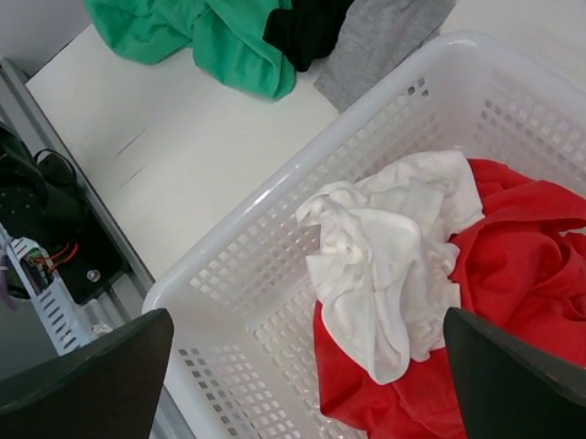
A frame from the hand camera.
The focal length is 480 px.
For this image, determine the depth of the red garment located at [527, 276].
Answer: Somewhere near 31.1 centimetres.
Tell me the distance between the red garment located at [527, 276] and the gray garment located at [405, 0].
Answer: That's roughly 30.6 centimetres.
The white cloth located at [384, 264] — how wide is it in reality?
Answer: It measures about 10.7 centimetres.
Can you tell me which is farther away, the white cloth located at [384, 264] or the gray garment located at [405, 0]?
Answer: I think the gray garment.
